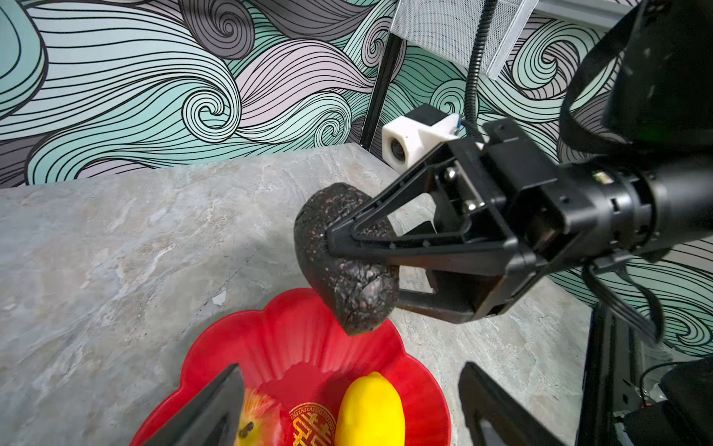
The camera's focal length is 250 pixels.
Lowering the maximum range of a depth filter until one of the avocado or the lemon is dropped, which goes first?
the lemon
If you read the image row by row starting at the top edge, which of the avocado or the lemon comes up first?
the avocado
If y counts upward from the bottom of the image, does max(y of the lemon, y of the avocado) equal the y of the lemon?
no
